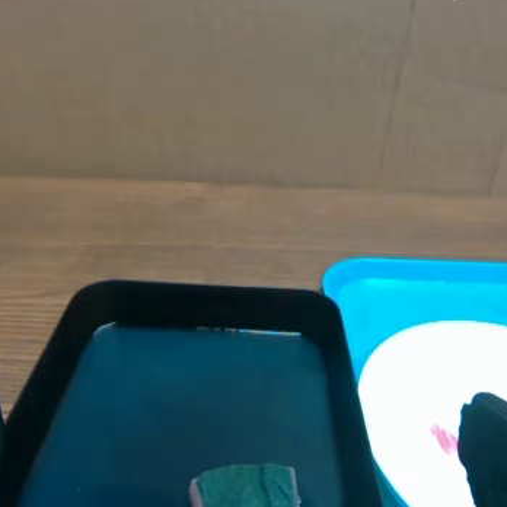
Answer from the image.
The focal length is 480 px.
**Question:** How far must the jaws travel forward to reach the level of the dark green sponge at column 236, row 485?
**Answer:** 8.2 centimeters

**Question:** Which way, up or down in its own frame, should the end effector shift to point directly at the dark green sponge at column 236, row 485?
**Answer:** down

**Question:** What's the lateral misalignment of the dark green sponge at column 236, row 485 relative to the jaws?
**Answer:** right: 0.2 centimeters

